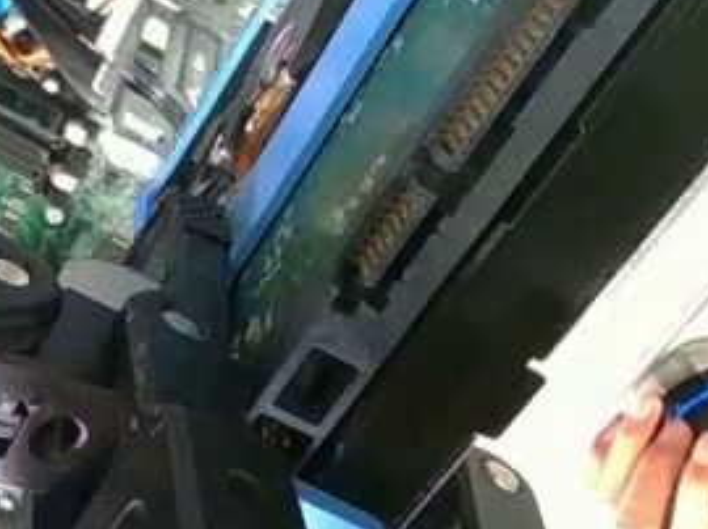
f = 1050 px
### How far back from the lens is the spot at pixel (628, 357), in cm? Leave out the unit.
51.4

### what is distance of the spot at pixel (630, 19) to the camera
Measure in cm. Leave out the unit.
11.1

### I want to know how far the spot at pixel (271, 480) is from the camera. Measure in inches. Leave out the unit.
3.6

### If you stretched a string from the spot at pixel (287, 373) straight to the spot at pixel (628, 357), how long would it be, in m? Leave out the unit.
0.419

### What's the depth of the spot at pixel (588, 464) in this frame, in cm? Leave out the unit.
53.5

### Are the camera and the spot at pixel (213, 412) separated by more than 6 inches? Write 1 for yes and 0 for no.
0

